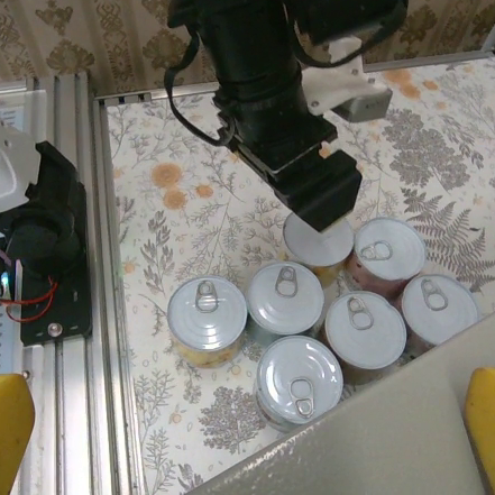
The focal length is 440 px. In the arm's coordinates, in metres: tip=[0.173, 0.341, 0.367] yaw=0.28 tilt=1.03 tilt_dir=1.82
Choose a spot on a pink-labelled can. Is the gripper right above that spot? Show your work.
Pink-labelled can: pixel (387, 258)
Spot straight below the gripper: (228, 485)
Error right in the picture ≈ 0.160 m
Error up in the picture ≈ 0.194 m
Picture right, in the arm's axes = (cos(yaw), sin(yaw)) = (cos(0.28), sin(0.28)) = (0.961, 0.276)
Picture up, in the arm's axes = (-sin(yaw), cos(yaw)) = (-0.276, 0.961)
Move = error right · picture right + error up · picture up = 0.160 · (0.961, 0.276) + 0.194 · (-0.276, 0.961) = (0.100, 0.231) m
Goal = tip + move = (0.173, 0.341) + (0.100, 0.231) = (0.273, 0.572) m
Distance to move = √(0.100² + 0.231²) = 0.252 m
Lined up (within 0.02 m)? 0.252 ≥ 0.02, so no
